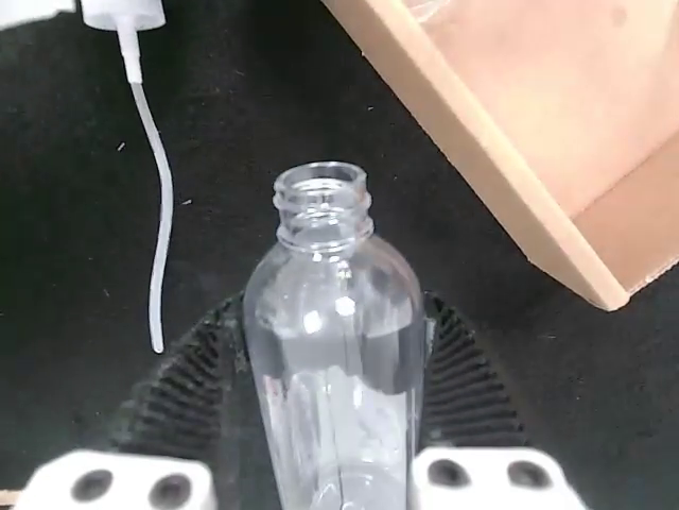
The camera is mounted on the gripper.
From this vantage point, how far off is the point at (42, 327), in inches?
Approximately 7.1 in
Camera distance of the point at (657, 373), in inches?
Approximately 8.2 in
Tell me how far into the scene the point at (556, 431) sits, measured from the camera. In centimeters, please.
Approximately 21.2 cm
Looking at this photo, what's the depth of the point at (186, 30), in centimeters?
Approximately 15.8 cm
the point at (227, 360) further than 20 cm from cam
No
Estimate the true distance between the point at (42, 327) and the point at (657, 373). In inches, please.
Approximately 9.9 in
